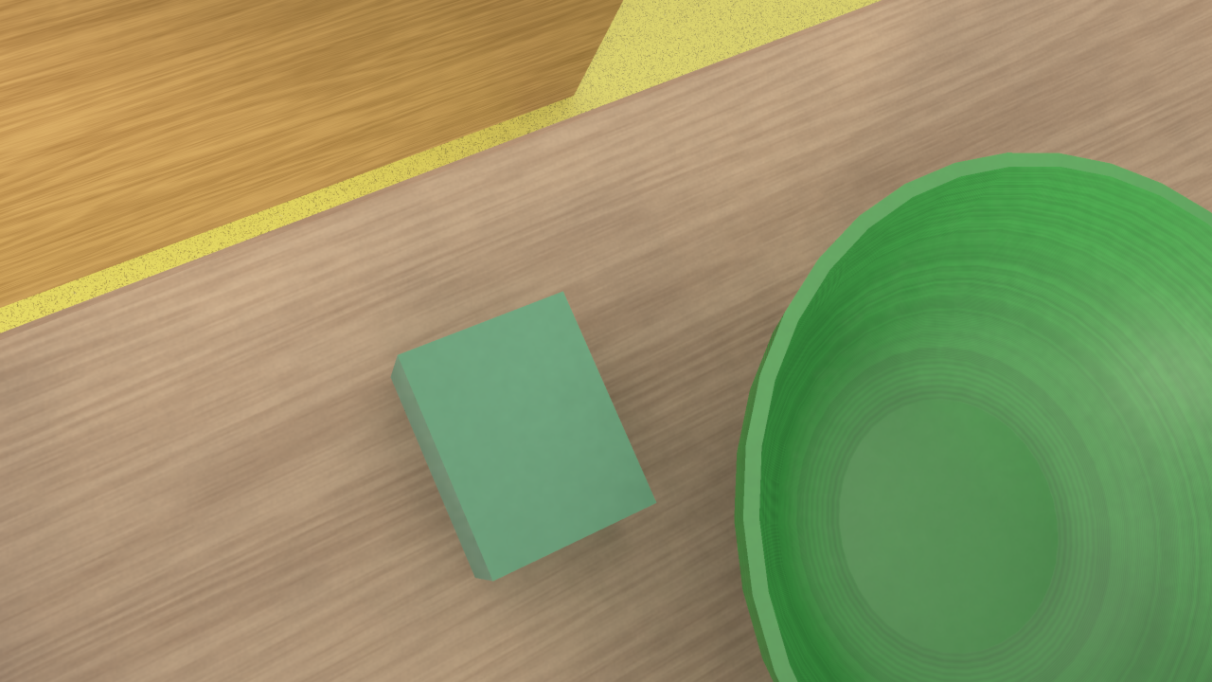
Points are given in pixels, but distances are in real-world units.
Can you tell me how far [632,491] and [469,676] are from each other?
5.3 centimetres

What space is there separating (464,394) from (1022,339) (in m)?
0.140

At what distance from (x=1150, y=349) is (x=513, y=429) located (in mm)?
155

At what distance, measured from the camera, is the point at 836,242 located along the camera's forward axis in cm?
18.5

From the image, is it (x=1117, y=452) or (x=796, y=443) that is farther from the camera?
(x=1117, y=452)

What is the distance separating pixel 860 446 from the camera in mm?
231

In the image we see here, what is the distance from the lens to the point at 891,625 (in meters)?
0.224

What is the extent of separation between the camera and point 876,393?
23.4cm

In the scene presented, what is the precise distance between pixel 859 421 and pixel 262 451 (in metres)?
0.134

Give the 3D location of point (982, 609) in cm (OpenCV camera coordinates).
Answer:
(8.9, 6.3, 23.1)

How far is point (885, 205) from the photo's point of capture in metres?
0.189

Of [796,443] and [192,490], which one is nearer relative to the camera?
[192,490]

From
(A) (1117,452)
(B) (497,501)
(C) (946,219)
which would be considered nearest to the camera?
(B) (497,501)

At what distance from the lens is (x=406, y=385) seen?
191 mm

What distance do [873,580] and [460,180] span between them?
13.2 centimetres

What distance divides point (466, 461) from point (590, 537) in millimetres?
42

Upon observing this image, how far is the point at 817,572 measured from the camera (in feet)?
0.724

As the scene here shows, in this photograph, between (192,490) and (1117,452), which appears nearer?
(192,490)

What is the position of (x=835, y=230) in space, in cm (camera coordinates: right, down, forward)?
(5.8, -2.8, 24.6)

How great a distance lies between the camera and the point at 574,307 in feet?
0.735

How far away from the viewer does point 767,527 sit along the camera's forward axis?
0.206 m

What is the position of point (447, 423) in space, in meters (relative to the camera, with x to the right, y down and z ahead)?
(-0.030, 0.016, 0.186)

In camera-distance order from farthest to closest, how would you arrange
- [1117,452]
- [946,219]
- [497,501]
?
[1117,452] → [946,219] → [497,501]
